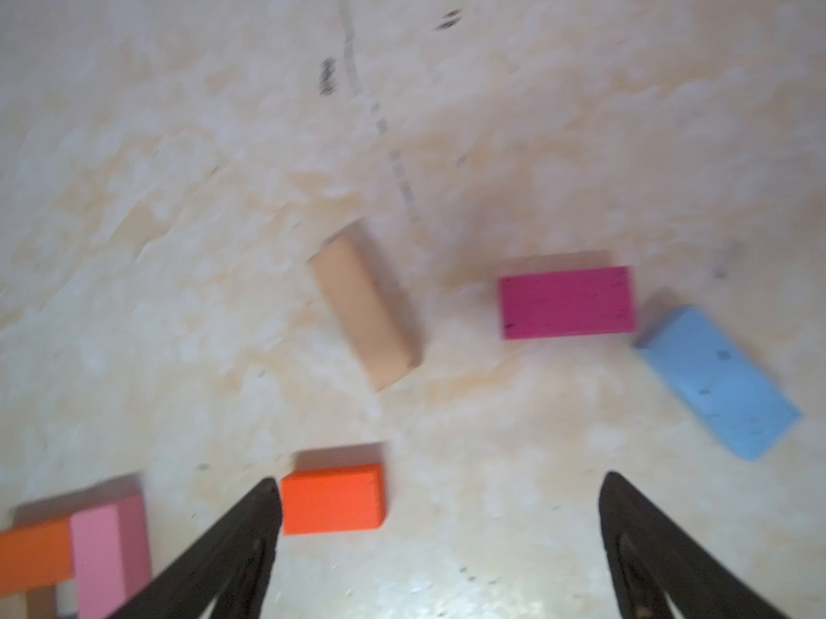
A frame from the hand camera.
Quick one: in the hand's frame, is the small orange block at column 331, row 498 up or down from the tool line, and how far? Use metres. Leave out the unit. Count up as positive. -0.07
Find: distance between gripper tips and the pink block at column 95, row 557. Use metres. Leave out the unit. 0.21
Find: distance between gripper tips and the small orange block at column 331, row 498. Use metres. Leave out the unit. 0.10
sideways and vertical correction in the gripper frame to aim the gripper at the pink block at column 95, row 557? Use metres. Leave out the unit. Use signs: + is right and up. -0.18, -0.10
